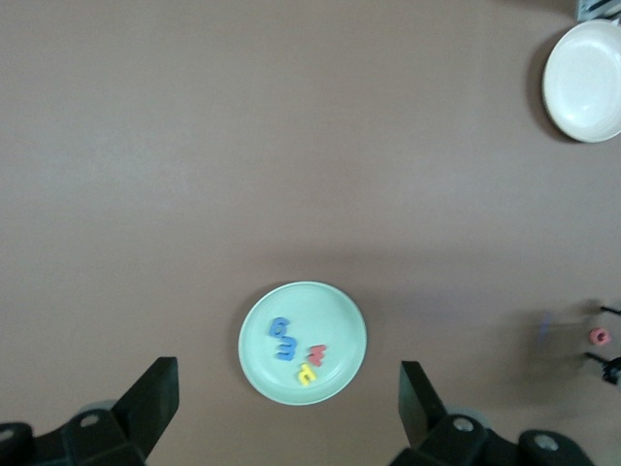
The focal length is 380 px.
Out of point x=444, y=338 and point x=135, y=343, the one further from the camera is point x=444, y=338.
When point x=416, y=345 and point x=63, y=199 are compared by camera distance, the farther is point x=416, y=345.
Seen from the camera, point x=309, y=46 lies at a depth of 0.573m.
The camera sees point x=507, y=71 at a depth of 0.634m.
The range from the camera to point x=200, y=187 is 0.564m.
